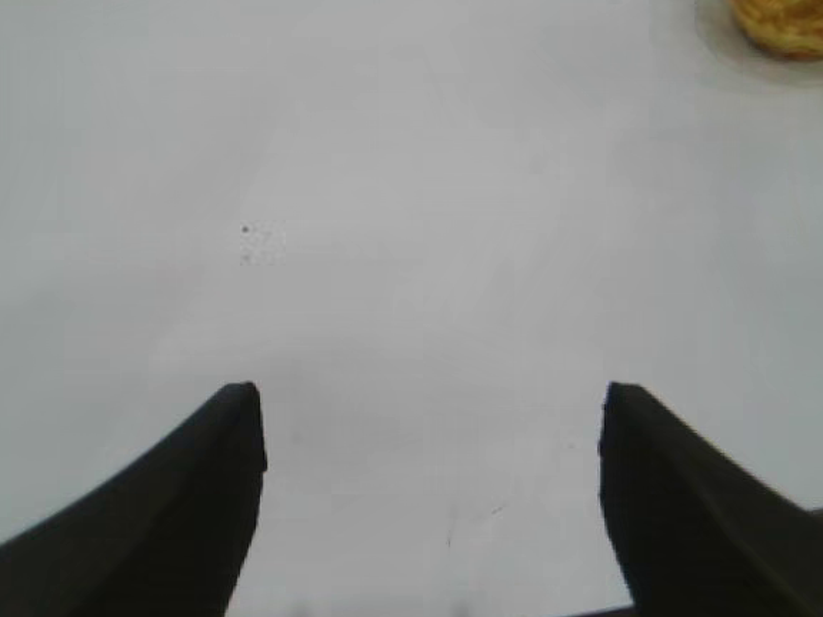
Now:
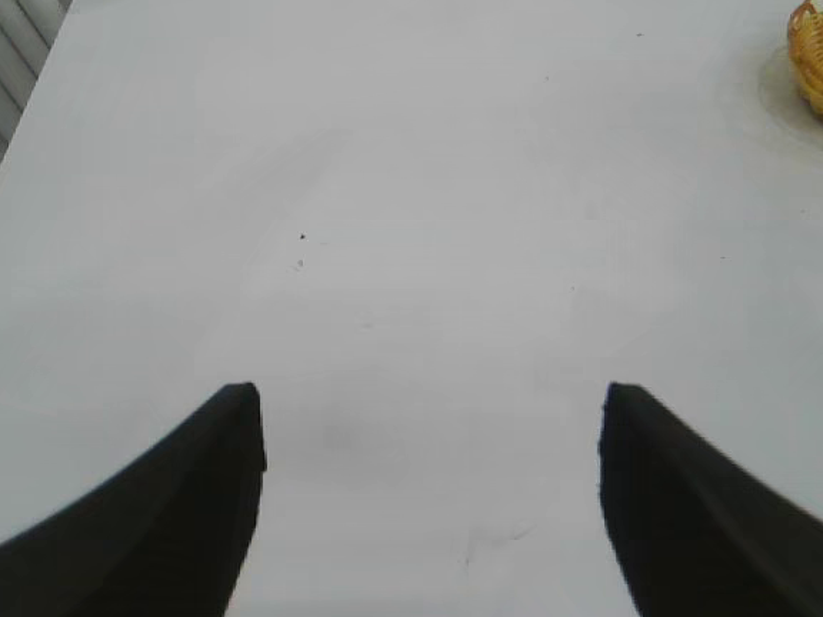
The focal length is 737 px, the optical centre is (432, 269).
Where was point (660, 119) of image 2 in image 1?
[599, 62]
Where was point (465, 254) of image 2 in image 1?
[415, 226]
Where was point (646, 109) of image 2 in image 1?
[584, 53]
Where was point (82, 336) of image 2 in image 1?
[22, 357]
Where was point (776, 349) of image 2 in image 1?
[734, 289]
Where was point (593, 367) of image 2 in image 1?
[556, 329]
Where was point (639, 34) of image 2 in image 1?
out of view
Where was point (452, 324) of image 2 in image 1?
[409, 301]
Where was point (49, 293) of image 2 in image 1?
out of view
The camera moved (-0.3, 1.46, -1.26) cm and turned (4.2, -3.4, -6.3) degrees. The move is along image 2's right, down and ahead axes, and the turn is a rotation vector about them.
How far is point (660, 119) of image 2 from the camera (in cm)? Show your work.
In image 1: (599, 62)
Lens distortion: small
With the camera's turn undone = (599, 62) rotated by (-4.2, 3.4, 6.3) degrees = (661, 138)
Shift in y = 138 - 119 = 19 px
Pixels from centre = 138 - 269 = -131 px
Depth = (focal length * move down - pixels from centre * move ahead) / shift = (737 * 1.46 - (-131) * (-1.26)) / 19 = (1076.02 - 165.06) / 19 = 910.96 / 19 = 47.9 cm
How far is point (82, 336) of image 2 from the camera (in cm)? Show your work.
In image 1: (22, 357)
Lens distortion: small
With the camera's turn undone = (22, 357) rotated by (-4.2, 3.4, 6.3) degrees = (64, 366)
Shift in y = 366 - 336 = 30 px
Pixels from centre = 366 - 269 = 97 px
Depth = (focal length * move down - pixels from centre * move ahead) / shift = (737 * 1.46 - 97 * (-1.26)) / 30 = (1076.02 - (-122.22)) / 30 = 1198.24 / 30 = 39.9 cm
